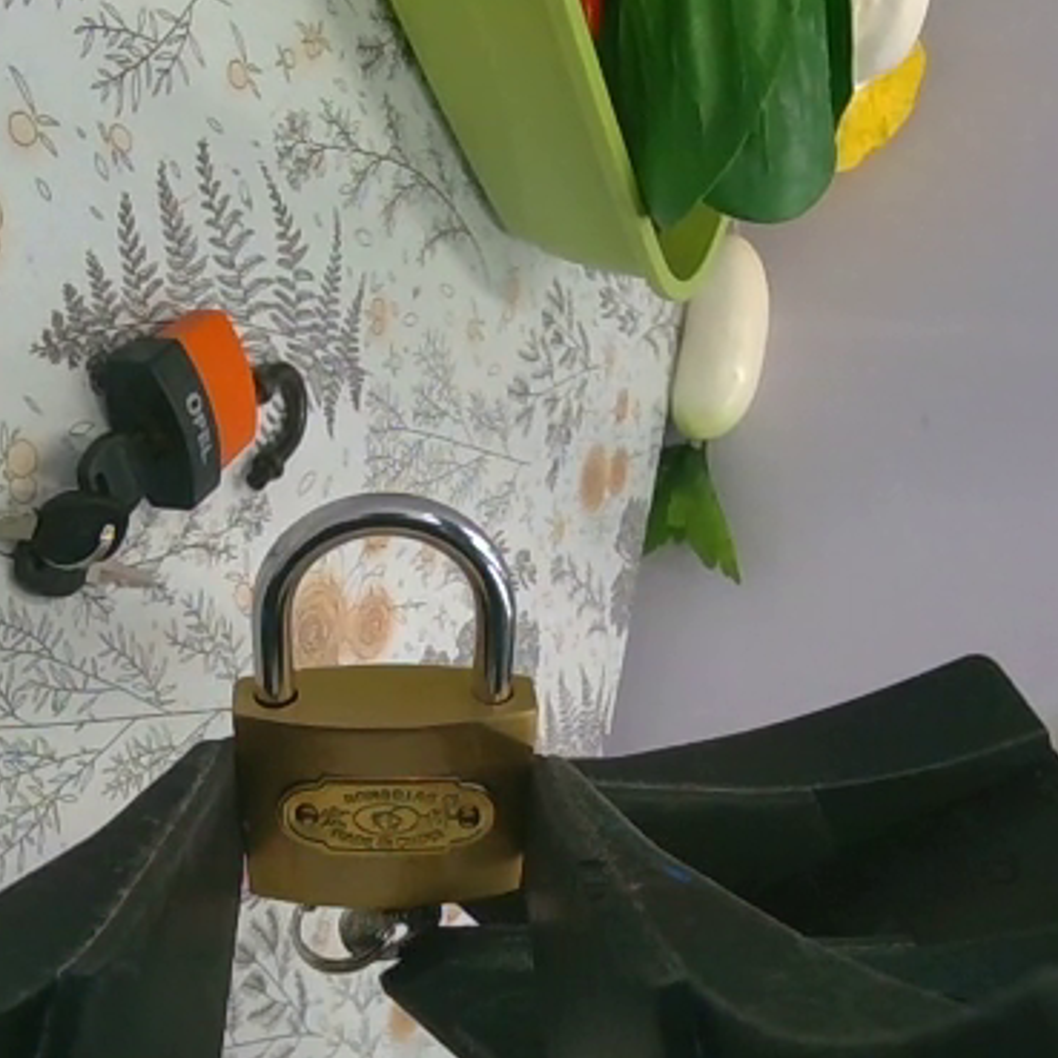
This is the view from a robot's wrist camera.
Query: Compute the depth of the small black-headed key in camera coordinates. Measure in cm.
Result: 28.3 centimeters
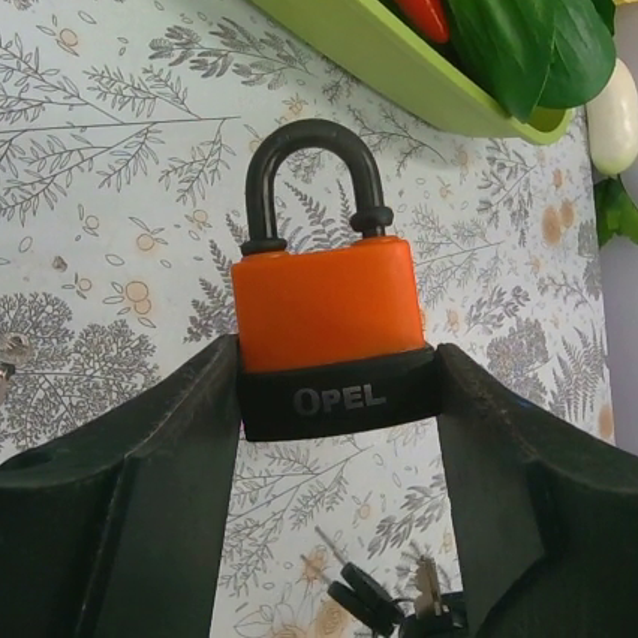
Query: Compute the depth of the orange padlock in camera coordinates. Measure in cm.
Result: 13.0 centimeters
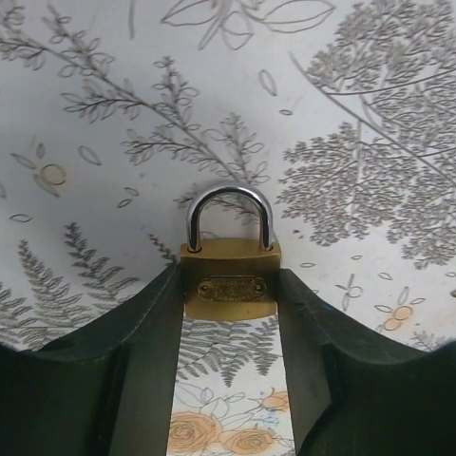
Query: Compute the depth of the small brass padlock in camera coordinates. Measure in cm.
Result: 14.1 centimeters
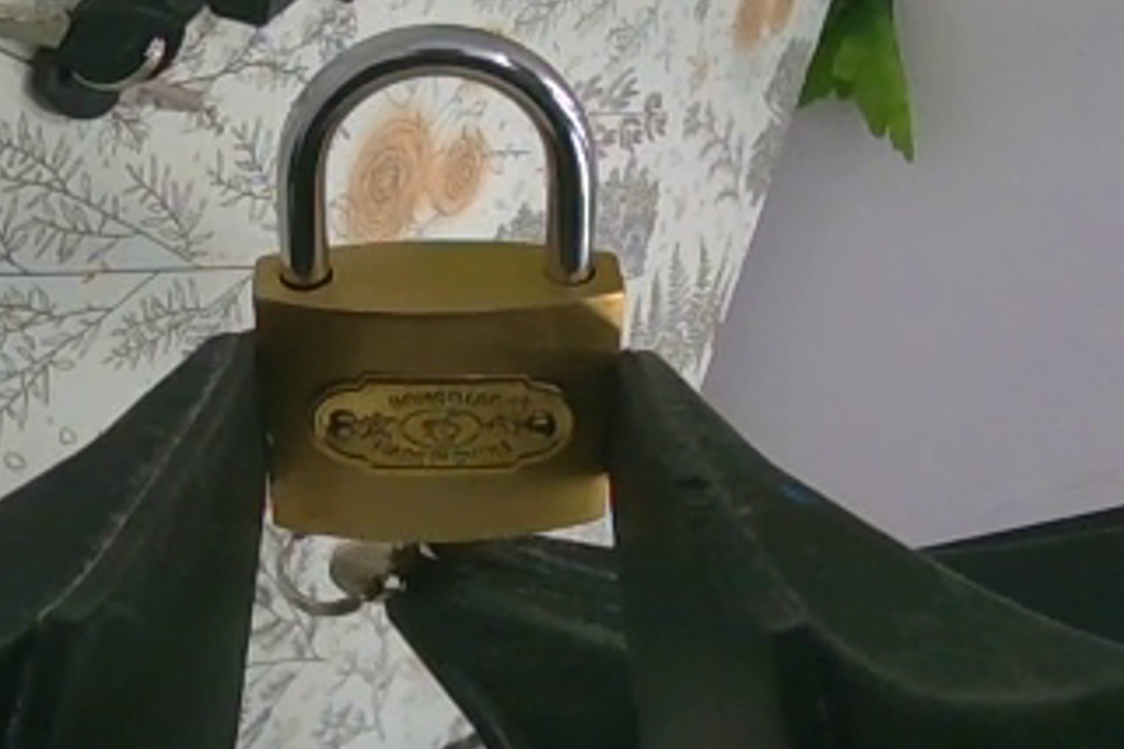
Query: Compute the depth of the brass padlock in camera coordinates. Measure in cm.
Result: 13.7 centimeters
